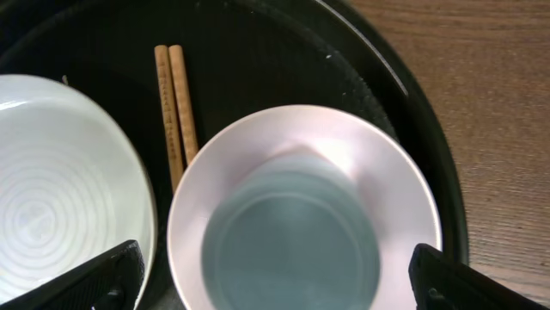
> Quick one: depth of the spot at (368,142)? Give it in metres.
0.127 metres.
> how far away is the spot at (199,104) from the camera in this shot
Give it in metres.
0.183 metres.
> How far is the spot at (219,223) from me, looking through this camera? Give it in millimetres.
91 millimetres.
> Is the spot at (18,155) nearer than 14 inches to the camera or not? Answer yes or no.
Yes.
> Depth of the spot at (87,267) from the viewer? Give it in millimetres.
71 millimetres.
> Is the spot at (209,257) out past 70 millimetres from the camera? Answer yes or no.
Yes.
